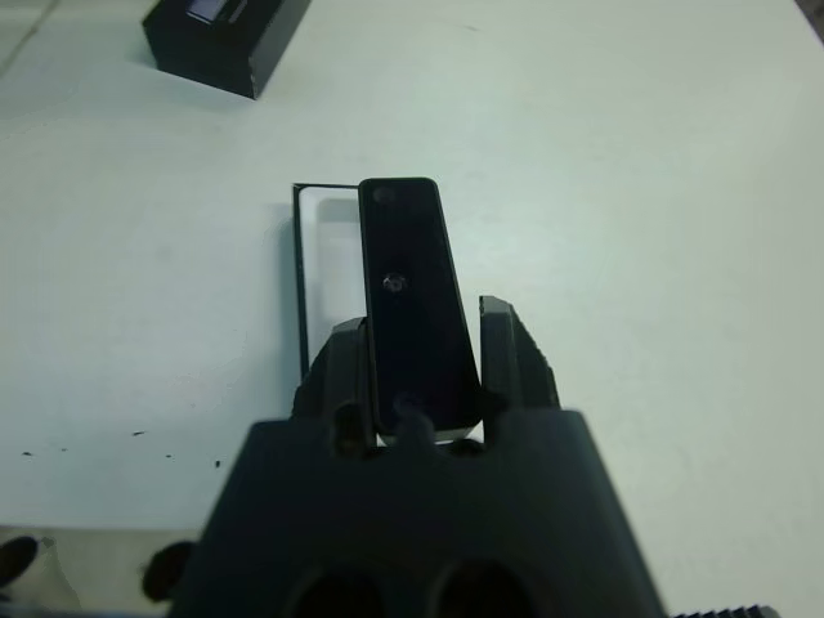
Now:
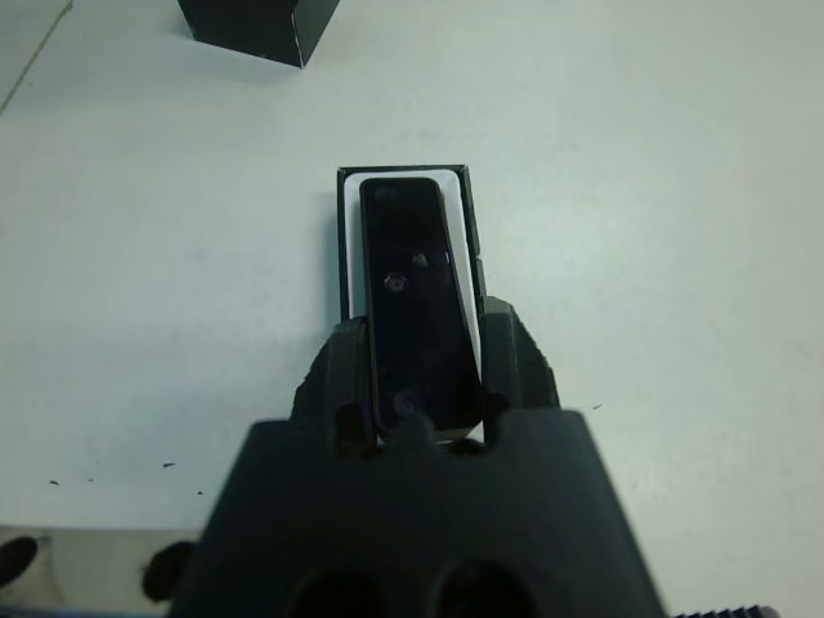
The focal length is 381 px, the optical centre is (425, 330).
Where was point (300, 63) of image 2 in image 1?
[253, 96]
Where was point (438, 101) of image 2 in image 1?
[374, 134]
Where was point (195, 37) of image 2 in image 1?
[157, 67]
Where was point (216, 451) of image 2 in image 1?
[184, 421]
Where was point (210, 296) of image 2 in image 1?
[175, 290]
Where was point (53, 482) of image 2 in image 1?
[26, 453]
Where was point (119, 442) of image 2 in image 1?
[91, 417]
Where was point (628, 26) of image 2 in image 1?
[527, 81]
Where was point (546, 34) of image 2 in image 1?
[462, 84]
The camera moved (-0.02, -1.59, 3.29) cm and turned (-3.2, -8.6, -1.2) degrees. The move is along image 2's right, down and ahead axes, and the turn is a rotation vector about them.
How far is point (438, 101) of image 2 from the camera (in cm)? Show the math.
Match in image 1: (374, 134)
Lens distortion: small
Without the rotation = (374, 134) rotated by (3.2, 8.6, 1.2) degrees = (435, 108)
Parallax in y = 108 - 101 = 7 px, too small to triangulate
Depth by eye ≈ 18.2 cm
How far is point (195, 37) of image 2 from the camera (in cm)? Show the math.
Match in image 1: (157, 67)
Lens distortion: small
Without the rotation = (157, 67) rotated by (3.2, 8.6, 1.2) degrees = (232, 55)
Parallax in x = 232 - 195 = 37 px
Pixels from centre = 232 - 425 = -193 px
Depth = (focal length · move right - pixels from centre · move ahead) / parallax = (381 · (-0.02) - (-193) · 3.29) / 37 = (-7.62 - (-634.97)) / 37 = 627.35 / 37 = 17.0 cm
